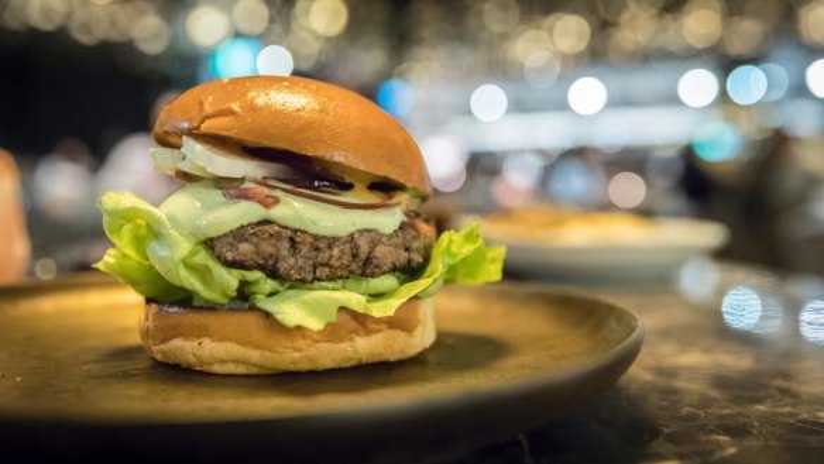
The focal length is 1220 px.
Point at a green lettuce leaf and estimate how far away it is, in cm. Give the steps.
Location: (284, 299)
Edges: (103, 257), (498, 279)
Apparent size = √((498 − 103)² + (279 − 257)²) = 396 px
True size ≈ 14.4 cm
Distance = focal length × true size ÷ apparent size = 1220 × 14.4 ÷ 396 = 44.4 cm
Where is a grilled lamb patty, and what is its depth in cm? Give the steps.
Location: (323, 253)
Edges: (210, 247), (428, 253)
Apparent size = √((428 − 210)² + (253 − 247)²) = 218 px
True size ≈ 7.9 cm
Distance = focal length × true size ÷ apparent size = 1220 × 7.9 ÷ 218 = 44.2 cm
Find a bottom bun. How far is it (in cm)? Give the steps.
Location: (282, 342)
Edges: (144, 342), (435, 333)
Apparent size = √((435 − 144)² + (342 − 333)²) = 291 px
True size ≈ 10.3 cm
Distance = focal length × true size ÷ apparent size = 1220 × 10.3 ÷ 291 = 43.2 cm
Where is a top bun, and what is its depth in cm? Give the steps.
Location: (297, 124)
Edges: (172, 102), (418, 150)
Apparent size = √((418 − 172)² + (150 − 102)²) = 251 px
True size ≈ 9.0 cm
Distance = focal length × true size ÷ apparent size = 1220 × 9.0 ÷ 251 = 43.7 cm
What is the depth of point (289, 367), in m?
0.426
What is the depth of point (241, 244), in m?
0.433
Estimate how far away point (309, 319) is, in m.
0.423
